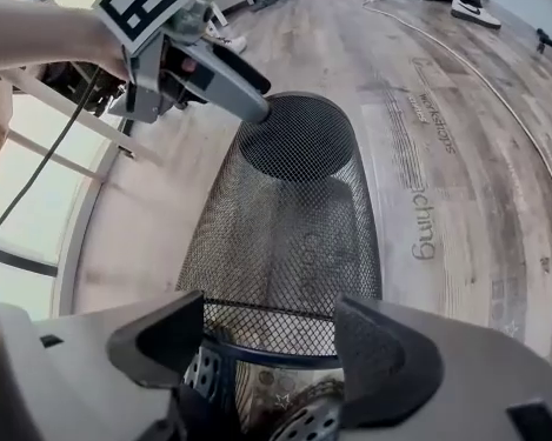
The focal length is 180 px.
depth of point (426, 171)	27.9 cm
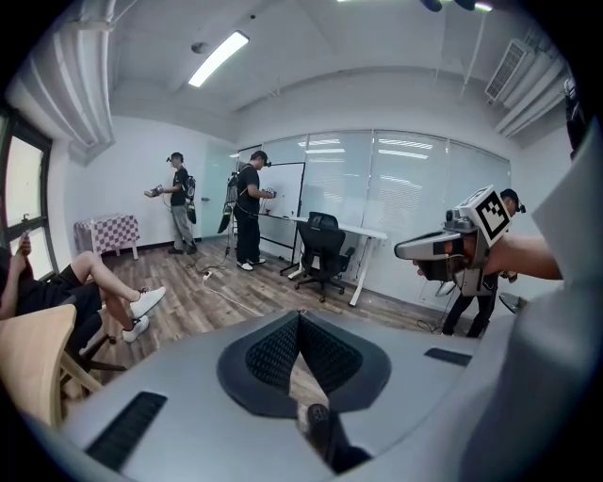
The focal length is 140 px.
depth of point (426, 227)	146.5 cm
